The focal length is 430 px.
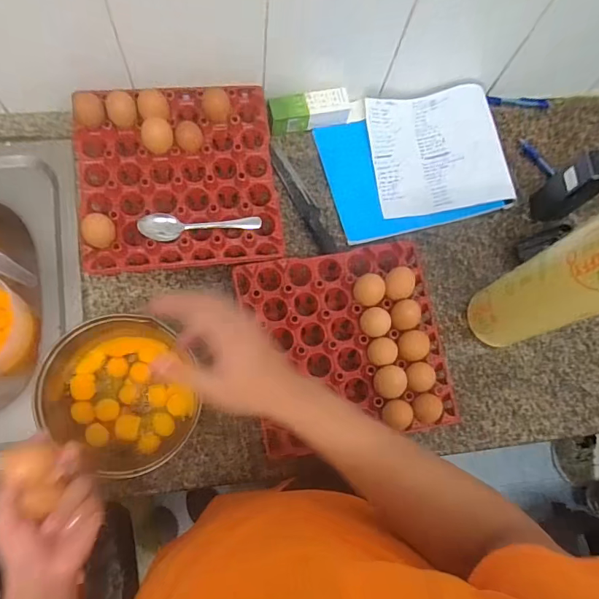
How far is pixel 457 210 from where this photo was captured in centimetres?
76.9

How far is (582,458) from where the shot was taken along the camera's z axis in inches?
58.09

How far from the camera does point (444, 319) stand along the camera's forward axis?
71.0cm

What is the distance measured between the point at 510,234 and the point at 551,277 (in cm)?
27.2

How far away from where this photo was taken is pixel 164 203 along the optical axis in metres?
0.697

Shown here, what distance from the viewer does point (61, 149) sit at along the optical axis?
72.5cm

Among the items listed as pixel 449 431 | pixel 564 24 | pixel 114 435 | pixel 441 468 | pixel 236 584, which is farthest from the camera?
pixel 564 24

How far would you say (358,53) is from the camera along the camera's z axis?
0.729m

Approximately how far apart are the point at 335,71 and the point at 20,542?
0.764 metres

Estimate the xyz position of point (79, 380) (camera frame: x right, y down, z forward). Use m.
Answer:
(-0.299, 0.114, 0.562)

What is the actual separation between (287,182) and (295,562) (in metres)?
0.595

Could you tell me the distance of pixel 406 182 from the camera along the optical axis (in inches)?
30.53

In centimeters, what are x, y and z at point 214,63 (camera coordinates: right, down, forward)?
(-13.1, -34.3, 71.6)

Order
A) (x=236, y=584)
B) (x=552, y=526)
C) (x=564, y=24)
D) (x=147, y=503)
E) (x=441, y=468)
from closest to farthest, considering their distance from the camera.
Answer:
1. (x=236, y=584)
2. (x=441, y=468)
3. (x=564, y=24)
4. (x=147, y=503)
5. (x=552, y=526)

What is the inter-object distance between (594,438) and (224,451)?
4.982ft

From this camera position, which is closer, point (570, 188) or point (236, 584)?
point (236, 584)

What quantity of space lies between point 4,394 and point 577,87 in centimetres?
111.8

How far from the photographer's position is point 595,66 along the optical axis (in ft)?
2.712

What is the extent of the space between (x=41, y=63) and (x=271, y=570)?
750 mm

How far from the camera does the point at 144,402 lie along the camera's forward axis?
565 millimetres

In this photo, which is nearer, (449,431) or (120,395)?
(120,395)

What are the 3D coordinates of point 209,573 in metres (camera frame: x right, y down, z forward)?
(-0.075, 0.228, 0.321)
